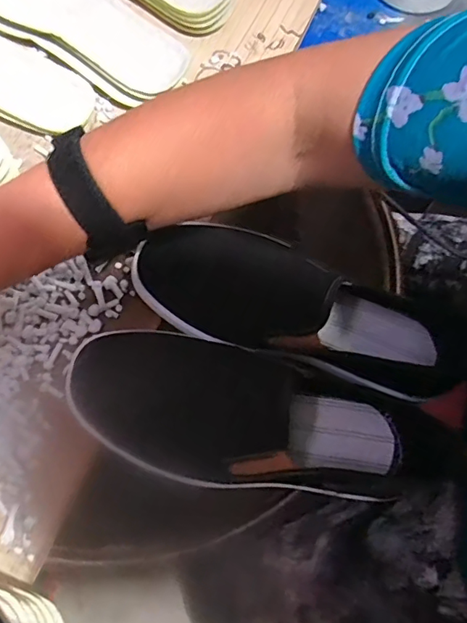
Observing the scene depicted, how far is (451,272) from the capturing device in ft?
1.791

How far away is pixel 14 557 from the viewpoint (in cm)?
32.4

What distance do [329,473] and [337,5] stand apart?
543 millimetres

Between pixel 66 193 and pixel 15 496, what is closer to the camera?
pixel 66 193

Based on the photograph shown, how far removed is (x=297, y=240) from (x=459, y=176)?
294 mm

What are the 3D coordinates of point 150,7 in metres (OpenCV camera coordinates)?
(-0.086, -0.315, 0.465)

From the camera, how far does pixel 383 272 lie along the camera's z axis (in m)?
0.503

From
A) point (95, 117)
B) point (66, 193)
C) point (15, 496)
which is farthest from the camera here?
point (95, 117)

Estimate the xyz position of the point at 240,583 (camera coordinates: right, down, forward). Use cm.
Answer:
(0.2, 23.9, 46.8)

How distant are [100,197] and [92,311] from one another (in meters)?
0.143

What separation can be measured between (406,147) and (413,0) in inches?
19.24

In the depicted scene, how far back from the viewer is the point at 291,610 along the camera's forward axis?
452 millimetres

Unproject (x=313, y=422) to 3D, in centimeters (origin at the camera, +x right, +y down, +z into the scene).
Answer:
(5.6, 7.8, 38.0)

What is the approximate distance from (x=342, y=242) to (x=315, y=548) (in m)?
0.281

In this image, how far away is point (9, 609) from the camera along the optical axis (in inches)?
11.08

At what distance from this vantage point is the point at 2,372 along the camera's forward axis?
34.5 centimetres

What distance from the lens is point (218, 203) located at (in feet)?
0.885

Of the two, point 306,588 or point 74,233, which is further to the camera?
point 306,588

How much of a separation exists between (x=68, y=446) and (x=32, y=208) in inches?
7.12

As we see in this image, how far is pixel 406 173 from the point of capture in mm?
231

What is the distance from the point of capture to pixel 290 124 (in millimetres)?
240

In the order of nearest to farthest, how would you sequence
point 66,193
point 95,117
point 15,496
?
1. point 66,193
2. point 15,496
3. point 95,117
